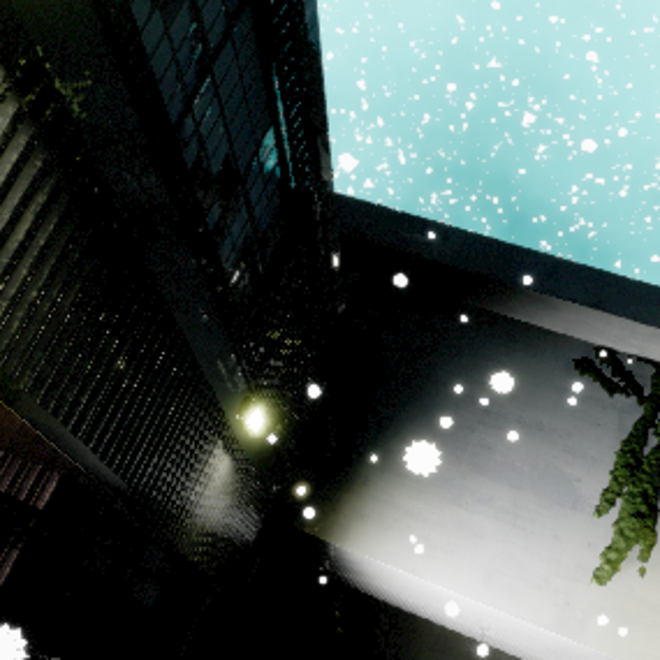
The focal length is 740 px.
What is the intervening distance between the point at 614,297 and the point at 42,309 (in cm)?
1028

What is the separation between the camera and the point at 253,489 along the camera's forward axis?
390 inches

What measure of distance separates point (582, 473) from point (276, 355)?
19.9 ft

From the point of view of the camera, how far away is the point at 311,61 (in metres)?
7.11

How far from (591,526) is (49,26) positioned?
1063cm

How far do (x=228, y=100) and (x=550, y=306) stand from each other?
8088mm

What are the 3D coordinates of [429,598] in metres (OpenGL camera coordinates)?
(1.80, -4.86, -12.73)

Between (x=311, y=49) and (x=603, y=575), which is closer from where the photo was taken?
(x=311, y=49)

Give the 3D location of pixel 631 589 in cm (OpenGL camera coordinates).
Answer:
(470, -408, -1123)

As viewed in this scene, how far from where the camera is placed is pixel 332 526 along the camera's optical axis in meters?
12.0

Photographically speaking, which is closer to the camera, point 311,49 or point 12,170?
point 12,170

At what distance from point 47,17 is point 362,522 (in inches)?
375

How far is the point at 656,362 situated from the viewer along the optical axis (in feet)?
42.7

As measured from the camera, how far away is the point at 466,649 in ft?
47.7

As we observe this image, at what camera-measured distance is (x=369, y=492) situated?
40.3 feet

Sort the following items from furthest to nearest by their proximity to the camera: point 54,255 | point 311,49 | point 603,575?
point 603,575, point 311,49, point 54,255

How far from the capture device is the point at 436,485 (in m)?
12.3

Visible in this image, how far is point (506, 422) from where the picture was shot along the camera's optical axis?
41.8 ft

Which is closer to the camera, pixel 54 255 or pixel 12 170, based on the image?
pixel 12 170

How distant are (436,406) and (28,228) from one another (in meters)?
9.63

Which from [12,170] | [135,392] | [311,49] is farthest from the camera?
[311,49]

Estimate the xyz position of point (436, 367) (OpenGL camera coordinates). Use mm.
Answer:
(1855, -769, -13345)

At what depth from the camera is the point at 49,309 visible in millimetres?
4573
